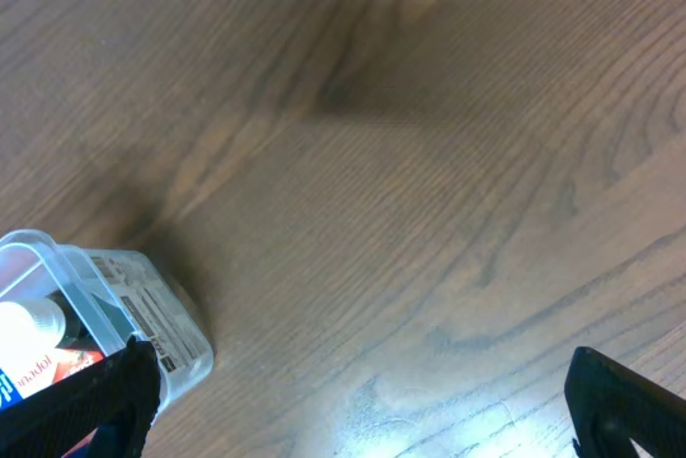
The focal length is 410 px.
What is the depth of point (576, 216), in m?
0.277
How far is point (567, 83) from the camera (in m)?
0.280
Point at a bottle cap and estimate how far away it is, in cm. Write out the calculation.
Pixel: (23, 326)
Edge pixels: (17, 302), (25, 355)
Size in pixels = √((25 - 17)² + (355 - 302)²) = 54 px
True size ≈ 2.6 cm
Depth = focal length · true size / size in pixels = 410 · 2.6 / 54 = 19.7 cm
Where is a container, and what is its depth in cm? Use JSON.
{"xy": [113, 286], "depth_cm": 24.6}
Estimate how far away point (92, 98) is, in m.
0.320
